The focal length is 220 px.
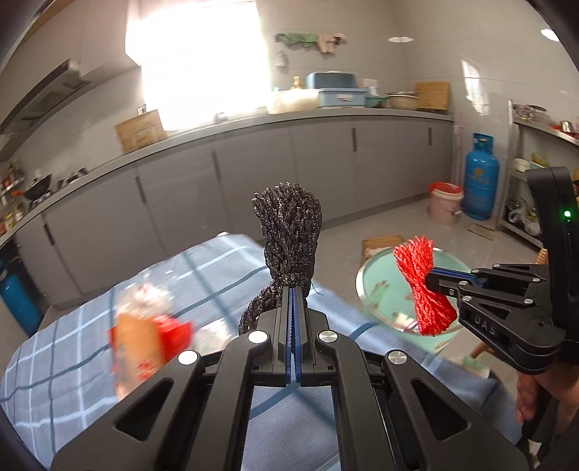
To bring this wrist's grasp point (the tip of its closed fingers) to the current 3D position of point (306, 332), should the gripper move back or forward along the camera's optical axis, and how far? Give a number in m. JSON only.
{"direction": "back", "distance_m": 0.046}

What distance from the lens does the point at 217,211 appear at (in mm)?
1161

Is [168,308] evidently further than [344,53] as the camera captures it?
No

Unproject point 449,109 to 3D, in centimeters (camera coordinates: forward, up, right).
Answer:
(139.7, 118.1, 146.7)

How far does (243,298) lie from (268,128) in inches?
38.25

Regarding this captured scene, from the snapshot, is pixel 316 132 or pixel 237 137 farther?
pixel 316 132

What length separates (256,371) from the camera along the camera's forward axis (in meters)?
0.066

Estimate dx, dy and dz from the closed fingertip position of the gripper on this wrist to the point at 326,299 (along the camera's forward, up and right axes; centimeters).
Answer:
(18.7, -5.5, 5.4)

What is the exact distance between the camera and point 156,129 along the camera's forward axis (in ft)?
3.844

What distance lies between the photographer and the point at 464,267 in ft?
1.023

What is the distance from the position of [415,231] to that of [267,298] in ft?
4.744

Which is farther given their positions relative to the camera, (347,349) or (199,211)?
(199,211)

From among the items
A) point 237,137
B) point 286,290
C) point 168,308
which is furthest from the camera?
point 237,137

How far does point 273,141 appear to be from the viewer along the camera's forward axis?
1.095 meters

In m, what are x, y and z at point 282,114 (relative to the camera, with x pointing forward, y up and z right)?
(1.033, 0.638, -0.036)

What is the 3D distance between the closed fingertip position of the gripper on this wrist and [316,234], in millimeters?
47

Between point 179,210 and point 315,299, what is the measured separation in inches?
40.05

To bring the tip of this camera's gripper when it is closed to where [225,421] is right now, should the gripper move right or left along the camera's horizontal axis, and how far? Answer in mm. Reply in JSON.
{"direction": "left", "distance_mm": 16}

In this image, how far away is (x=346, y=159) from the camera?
1283 mm

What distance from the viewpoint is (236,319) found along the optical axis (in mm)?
306

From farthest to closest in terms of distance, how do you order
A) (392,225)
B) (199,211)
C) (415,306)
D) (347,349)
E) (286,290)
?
(392,225) → (199,211) → (415,306) → (286,290) → (347,349)

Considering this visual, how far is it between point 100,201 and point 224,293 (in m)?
1.100

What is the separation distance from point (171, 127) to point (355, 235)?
1.489 metres

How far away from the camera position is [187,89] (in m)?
1.216

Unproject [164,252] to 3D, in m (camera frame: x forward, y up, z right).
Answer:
(1.147, -0.085, -0.725)

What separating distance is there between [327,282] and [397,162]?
102.7cm

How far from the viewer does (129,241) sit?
1.035 meters
